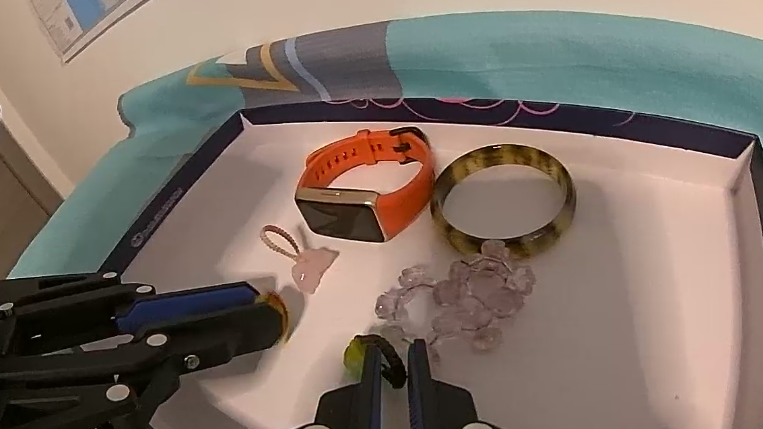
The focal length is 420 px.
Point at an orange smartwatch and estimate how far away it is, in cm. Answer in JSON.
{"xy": [358, 215], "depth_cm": 17.0}
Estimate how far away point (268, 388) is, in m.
0.151
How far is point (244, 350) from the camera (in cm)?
14.5
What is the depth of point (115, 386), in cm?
9.0
